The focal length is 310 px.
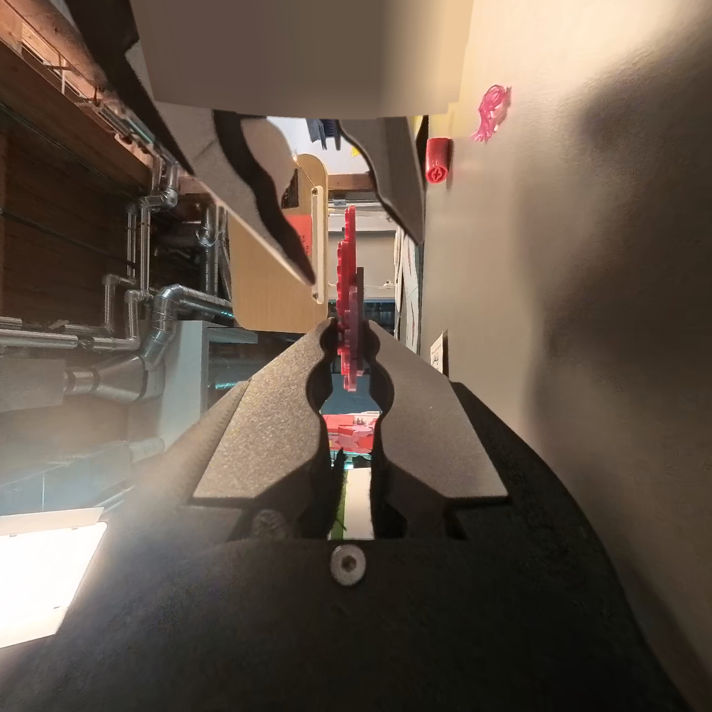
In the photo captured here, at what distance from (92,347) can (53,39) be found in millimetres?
1997

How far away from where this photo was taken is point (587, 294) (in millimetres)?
75

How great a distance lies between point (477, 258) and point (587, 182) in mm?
80

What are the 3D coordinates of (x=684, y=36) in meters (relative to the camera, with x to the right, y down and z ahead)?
(0.056, -0.055, 0.053)

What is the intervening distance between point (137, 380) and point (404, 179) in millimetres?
3287

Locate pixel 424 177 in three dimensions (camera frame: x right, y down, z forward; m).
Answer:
(0.075, -0.195, 0.335)

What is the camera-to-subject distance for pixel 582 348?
0.076 m

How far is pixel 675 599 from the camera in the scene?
0.171 ft

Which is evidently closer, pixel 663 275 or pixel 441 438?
pixel 663 275

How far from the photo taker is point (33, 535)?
2.679 ft

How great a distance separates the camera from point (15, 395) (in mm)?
1799

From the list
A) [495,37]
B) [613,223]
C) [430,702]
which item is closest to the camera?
[430,702]

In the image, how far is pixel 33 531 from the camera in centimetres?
81.6

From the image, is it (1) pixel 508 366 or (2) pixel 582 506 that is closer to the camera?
(2) pixel 582 506

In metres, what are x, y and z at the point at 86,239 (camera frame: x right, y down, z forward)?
(-2.273, -0.986, 2.568)

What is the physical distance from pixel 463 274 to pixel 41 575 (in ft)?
4.201

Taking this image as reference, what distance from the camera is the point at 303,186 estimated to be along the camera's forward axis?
593 mm

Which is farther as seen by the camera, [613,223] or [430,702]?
[613,223]

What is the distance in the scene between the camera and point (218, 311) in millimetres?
3487

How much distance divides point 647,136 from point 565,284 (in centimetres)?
3.3

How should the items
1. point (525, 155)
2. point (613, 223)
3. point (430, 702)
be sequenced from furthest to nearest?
point (525, 155)
point (613, 223)
point (430, 702)

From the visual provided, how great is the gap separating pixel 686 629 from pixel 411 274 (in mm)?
346

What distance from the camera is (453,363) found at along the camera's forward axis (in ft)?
0.646
